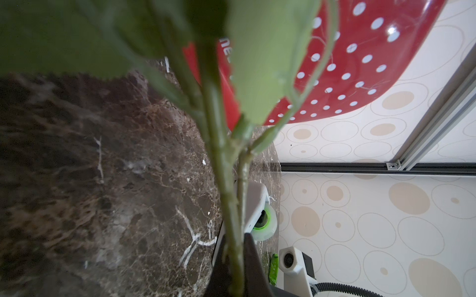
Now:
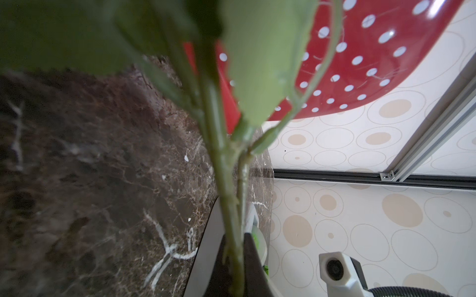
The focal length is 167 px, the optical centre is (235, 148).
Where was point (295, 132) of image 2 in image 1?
[299, 127]
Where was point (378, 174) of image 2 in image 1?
[385, 163]
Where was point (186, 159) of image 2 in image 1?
[204, 163]
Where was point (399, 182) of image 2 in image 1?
[405, 171]
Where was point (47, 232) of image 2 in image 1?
[119, 224]
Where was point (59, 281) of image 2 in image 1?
[127, 258]
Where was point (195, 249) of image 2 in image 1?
[215, 237]
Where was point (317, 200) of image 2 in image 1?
[324, 191]
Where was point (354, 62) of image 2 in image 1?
[343, 78]
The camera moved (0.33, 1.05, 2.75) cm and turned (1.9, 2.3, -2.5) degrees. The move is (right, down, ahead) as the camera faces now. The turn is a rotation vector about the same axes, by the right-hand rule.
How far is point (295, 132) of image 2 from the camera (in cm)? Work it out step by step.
Match in image 1: (299, 127)
Lens distortion: small
Corrected for the turn = (299, 127) rotated by (-1.9, -2.3, 2.5) degrees = (292, 135)
Shift in x = 292 - 295 = -3 px, too small to triangulate
Depth ≈ 54.1 cm
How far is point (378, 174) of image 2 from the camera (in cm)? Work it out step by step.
Match in image 1: (385, 163)
Lens distortion: small
Corrected for the turn = (385, 163) rotated by (-1.9, -2.3, 2.5) degrees = (373, 174)
Shift in x = 373 - 378 = -5 px, too small to triangulate
Depth ≈ 61.9 cm
